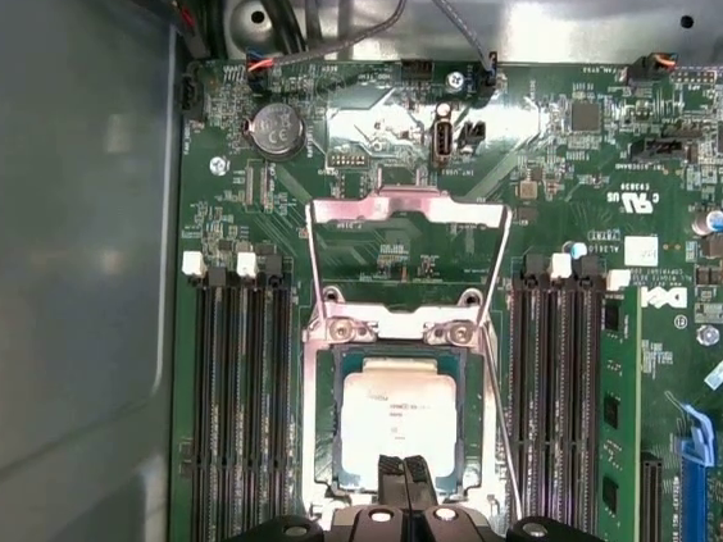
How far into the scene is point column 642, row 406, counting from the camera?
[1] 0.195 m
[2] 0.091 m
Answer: 1
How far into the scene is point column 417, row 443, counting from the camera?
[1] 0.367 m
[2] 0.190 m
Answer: 2
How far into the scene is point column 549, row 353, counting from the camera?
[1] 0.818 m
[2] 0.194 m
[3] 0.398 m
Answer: 2
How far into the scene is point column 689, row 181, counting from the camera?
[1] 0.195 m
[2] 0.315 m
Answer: 1
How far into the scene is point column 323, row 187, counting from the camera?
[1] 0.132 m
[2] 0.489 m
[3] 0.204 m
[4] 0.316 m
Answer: 3
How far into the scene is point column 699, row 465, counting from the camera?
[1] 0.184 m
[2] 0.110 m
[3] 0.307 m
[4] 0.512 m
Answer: 1
